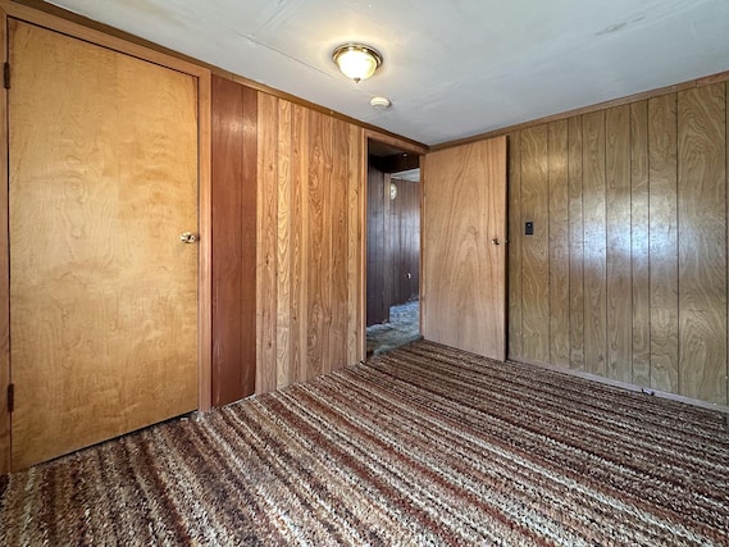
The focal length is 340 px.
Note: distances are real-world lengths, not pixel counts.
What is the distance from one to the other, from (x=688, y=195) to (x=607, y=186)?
1.56 ft

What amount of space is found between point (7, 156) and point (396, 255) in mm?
4421

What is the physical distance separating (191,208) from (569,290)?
9.38ft

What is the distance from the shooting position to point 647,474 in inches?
58.7

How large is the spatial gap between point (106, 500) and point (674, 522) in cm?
221

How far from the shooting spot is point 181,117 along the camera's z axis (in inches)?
79.3

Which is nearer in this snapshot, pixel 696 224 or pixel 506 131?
pixel 696 224

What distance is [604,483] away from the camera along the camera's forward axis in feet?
4.71

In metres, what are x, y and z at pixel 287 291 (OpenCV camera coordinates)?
(-0.56, 0.13, 2.52)

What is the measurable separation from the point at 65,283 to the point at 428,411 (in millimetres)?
2062

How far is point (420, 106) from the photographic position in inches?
103

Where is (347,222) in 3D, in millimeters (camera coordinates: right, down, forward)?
(-134, -435, 2880)

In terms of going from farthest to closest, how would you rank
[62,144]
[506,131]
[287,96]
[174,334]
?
[506,131]
[287,96]
[174,334]
[62,144]

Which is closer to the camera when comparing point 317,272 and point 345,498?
point 345,498

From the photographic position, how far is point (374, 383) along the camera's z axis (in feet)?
8.47

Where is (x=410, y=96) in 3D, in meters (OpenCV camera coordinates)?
(0.34, -1.29, 2.45)

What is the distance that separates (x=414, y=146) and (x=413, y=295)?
303 cm

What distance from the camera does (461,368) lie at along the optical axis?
290 cm

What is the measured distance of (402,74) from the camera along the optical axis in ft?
7.02

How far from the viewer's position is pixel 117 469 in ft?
5.29

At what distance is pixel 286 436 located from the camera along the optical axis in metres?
1.87

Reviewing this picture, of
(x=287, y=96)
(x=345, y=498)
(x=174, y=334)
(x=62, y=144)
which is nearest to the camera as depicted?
(x=345, y=498)

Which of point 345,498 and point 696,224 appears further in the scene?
point 696,224
